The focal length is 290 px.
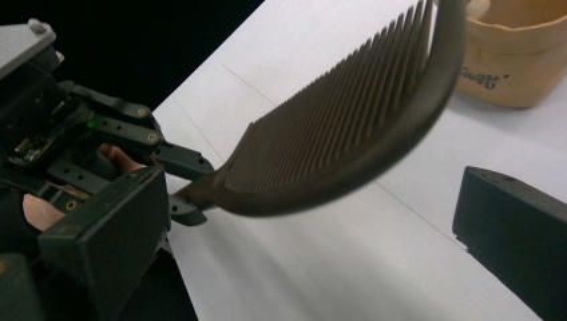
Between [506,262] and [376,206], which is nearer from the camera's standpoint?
[506,262]

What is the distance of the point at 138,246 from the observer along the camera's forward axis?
7.2 centimetres

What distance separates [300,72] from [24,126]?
27.5 cm

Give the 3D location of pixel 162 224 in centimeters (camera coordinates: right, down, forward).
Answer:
(-3.5, 1.8, 8.4)

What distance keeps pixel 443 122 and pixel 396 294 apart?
14.2cm

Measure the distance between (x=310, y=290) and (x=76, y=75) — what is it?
998mm

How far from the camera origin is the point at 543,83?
7.49 inches

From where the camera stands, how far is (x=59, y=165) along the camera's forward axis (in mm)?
165

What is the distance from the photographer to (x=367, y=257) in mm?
220

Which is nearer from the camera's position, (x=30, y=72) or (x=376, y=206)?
(x=30, y=72)

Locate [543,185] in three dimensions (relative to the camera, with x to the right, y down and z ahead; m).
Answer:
(0.169, 0.016, 0.187)

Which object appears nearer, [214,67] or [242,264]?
[242,264]

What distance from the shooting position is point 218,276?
278 mm

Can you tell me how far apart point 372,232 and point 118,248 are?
0.649 feet

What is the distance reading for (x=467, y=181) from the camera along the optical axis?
0.286 ft

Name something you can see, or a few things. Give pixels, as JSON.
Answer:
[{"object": "comb", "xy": [348, 126]}]

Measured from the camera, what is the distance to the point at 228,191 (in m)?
0.11

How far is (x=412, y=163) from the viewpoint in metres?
0.24
